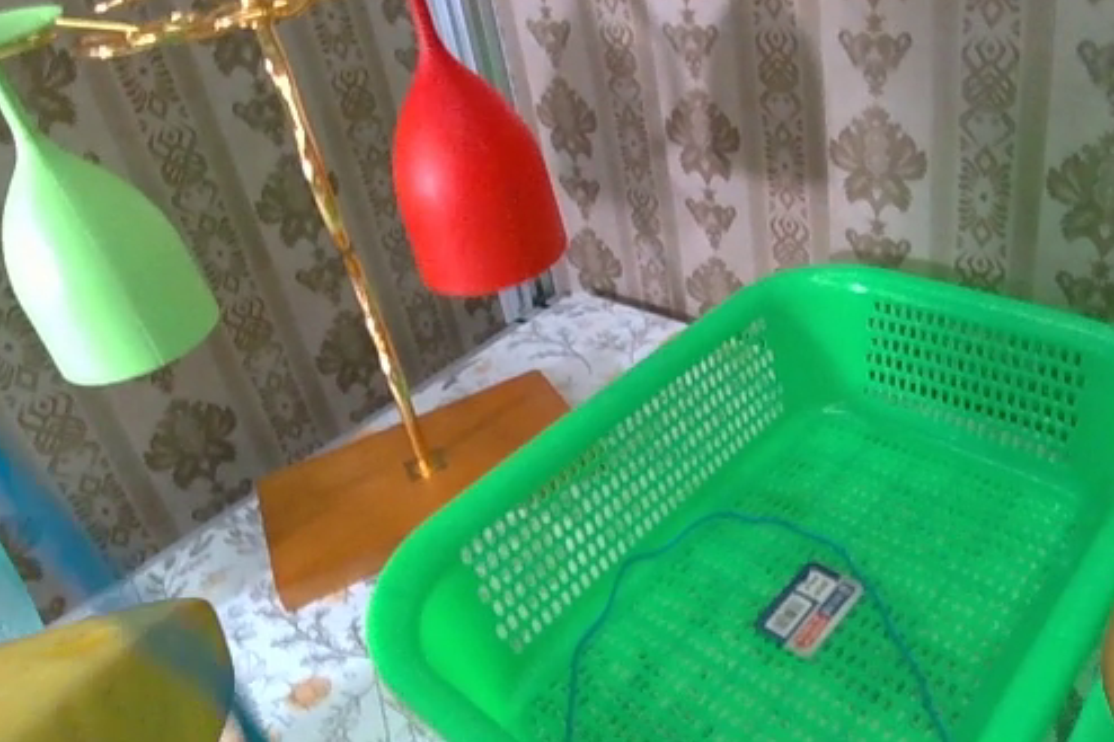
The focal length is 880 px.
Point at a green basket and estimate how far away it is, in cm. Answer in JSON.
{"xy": [988, 449], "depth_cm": 53.2}
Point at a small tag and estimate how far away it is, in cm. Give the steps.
Position in the image: (817, 598)
Edge pixels: (787, 587), (833, 627)
Apparent size = sqrt((833 - 787)**2 + (627 - 587)**2) = 61 px
True size ~ 3.1 cm
Depth = focal length * true size / apparent size = 880 * 3.1 / 61 = 44.7 cm
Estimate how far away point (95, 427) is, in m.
0.594
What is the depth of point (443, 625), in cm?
39.5
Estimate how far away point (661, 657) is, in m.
0.444
